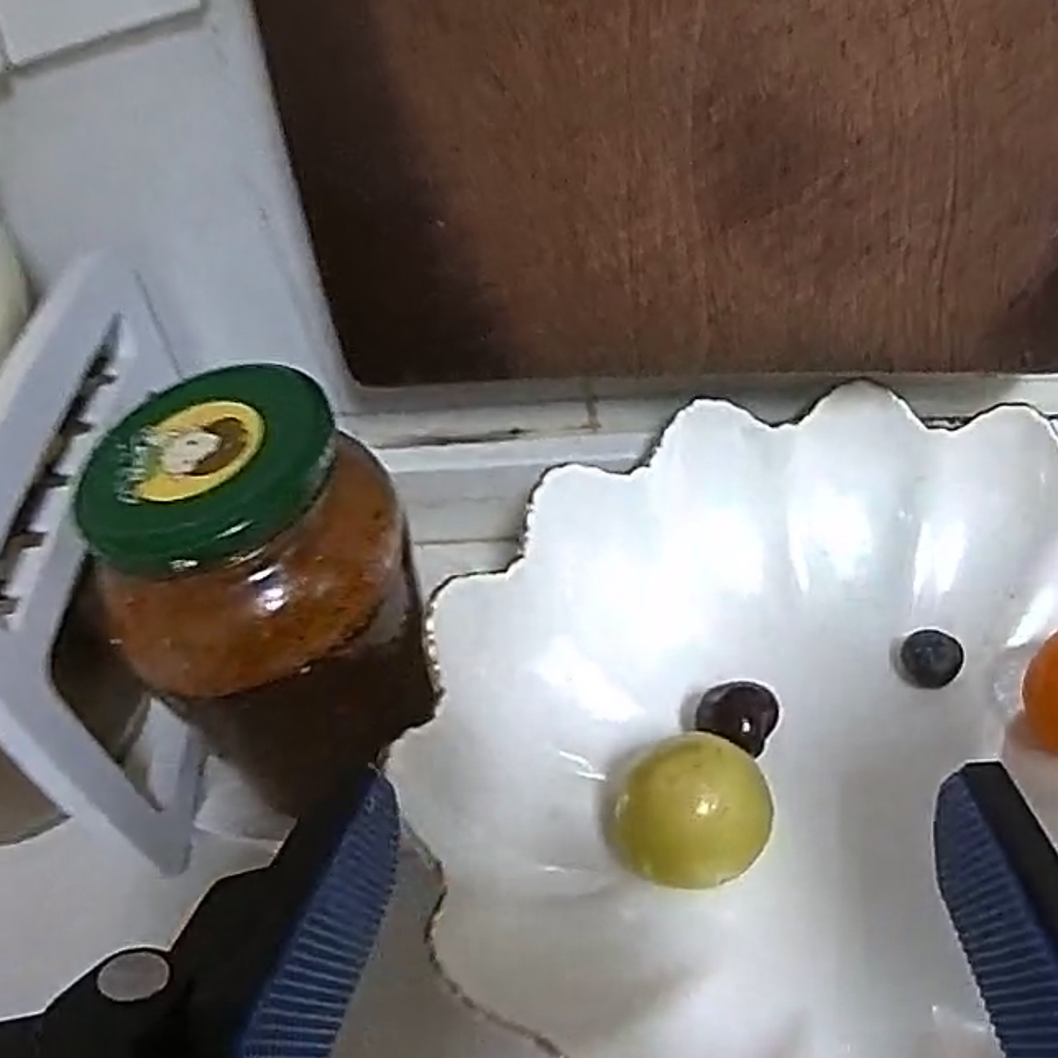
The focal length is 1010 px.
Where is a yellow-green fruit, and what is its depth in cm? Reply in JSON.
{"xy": [692, 812], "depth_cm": 28.1}
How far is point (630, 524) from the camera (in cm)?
35.9
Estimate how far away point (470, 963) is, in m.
0.234
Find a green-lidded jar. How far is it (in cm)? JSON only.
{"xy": [248, 539], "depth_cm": 24.6}
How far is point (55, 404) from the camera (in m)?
0.277
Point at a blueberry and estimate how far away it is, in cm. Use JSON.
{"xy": [933, 659], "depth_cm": 34.3}
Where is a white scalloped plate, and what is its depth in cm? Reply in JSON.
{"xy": [845, 1014], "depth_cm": 26.7}
